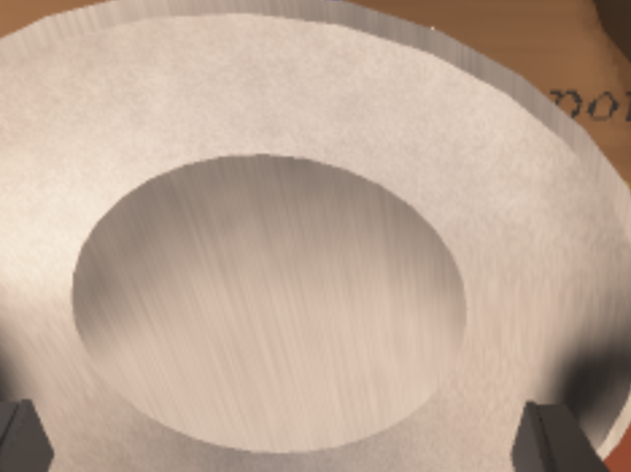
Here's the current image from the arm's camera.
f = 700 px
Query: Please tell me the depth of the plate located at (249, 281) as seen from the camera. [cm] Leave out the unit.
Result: 14.0
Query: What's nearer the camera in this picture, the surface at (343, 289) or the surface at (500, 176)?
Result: surface at (500, 176)
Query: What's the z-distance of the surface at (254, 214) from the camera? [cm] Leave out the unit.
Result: 13.1
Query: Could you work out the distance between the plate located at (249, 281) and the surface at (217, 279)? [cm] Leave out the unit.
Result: 0.6
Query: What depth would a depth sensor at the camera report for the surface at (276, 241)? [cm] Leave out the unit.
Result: 13.4
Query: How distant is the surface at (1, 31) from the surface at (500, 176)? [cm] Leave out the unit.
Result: 8.2
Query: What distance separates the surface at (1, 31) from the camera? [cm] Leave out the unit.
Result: 11.8
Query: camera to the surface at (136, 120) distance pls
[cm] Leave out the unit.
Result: 11.3
